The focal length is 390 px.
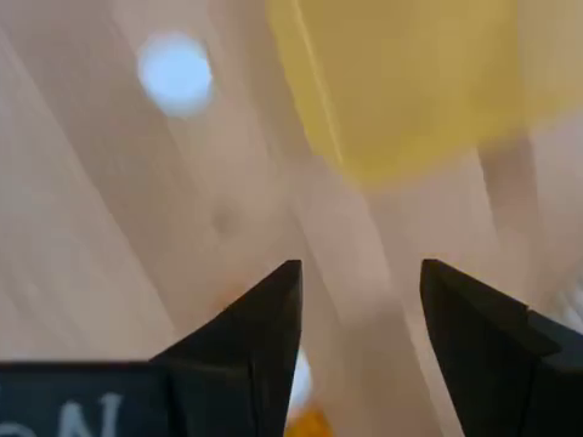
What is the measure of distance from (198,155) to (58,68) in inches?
2.94

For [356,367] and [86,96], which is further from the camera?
[356,367]

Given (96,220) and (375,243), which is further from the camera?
(375,243)

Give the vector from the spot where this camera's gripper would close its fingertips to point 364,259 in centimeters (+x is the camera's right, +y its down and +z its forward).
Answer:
(3.1, 0.9, 15.4)

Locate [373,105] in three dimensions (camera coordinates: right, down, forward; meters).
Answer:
(0.051, -0.070, 0.239)

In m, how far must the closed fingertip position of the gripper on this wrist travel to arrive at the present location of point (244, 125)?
0.143

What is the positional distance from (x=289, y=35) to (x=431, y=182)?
5.22 inches

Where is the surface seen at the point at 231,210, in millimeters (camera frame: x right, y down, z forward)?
(-34, -5, 231)

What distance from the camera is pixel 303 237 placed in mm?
246

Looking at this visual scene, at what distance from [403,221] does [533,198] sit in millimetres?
118

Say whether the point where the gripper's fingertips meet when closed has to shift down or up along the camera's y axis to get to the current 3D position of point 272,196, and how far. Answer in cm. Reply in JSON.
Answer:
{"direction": "up", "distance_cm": 3.2}

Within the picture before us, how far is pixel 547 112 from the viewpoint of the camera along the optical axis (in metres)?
0.279

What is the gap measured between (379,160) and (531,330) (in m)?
0.191

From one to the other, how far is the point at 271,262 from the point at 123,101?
4.71 inches

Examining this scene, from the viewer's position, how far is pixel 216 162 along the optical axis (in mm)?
223

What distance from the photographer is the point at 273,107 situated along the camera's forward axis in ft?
0.740

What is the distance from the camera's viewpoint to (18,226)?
20.3cm

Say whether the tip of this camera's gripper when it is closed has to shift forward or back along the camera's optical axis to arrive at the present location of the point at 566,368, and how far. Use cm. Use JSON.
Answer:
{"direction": "back", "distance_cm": 5.4}

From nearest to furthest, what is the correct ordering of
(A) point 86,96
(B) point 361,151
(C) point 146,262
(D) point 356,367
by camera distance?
1. (A) point 86,96
2. (C) point 146,262
3. (B) point 361,151
4. (D) point 356,367

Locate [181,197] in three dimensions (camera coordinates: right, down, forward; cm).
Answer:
(-6.0, -1.2, 22.2)

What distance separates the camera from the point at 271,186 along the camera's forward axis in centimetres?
23.4

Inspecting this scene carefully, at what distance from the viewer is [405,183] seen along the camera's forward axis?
0.259 m

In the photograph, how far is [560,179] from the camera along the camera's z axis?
11.71 inches

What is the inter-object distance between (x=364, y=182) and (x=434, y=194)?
5.5 cm

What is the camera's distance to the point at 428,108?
9.85 inches

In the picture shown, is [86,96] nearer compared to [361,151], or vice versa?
[86,96]

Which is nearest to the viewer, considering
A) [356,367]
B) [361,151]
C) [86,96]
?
[86,96]
